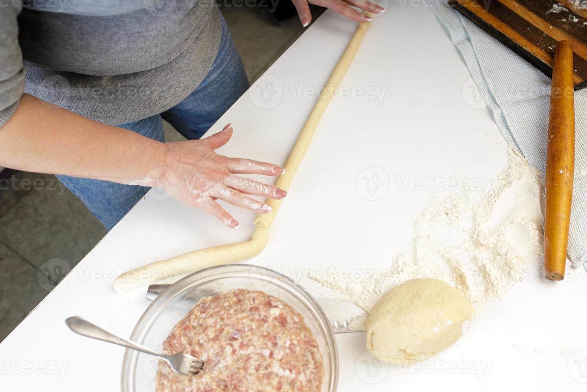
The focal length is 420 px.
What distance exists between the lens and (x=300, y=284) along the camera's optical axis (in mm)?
839

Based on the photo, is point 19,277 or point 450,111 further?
point 19,277

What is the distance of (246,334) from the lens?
0.67 metres

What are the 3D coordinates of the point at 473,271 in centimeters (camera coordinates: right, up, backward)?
(35, -15, -83)

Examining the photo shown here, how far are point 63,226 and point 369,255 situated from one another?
1626 mm

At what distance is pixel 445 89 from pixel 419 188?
0.29 meters

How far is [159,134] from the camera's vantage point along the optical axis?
45.0 inches

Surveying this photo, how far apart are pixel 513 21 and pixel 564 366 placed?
0.80m

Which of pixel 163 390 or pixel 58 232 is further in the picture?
pixel 58 232

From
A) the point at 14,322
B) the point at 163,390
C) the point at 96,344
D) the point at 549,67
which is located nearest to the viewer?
the point at 163,390

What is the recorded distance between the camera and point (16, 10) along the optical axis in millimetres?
574

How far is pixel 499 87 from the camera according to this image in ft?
3.37

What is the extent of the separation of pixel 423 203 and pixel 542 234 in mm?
233

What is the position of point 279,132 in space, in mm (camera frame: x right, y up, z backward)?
(-34, 153, -1021)

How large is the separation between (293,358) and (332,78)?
687mm

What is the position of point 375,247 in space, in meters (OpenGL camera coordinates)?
(0.17, -0.11, -0.87)

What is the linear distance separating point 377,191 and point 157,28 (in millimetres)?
551

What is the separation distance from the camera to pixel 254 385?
638 mm

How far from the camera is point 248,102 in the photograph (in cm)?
107

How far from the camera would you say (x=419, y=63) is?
3.60 feet

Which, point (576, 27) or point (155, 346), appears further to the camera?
point (576, 27)

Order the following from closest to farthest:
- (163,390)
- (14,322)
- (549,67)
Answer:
(163,390) → (549,67) → (14,322)

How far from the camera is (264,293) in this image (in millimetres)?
736
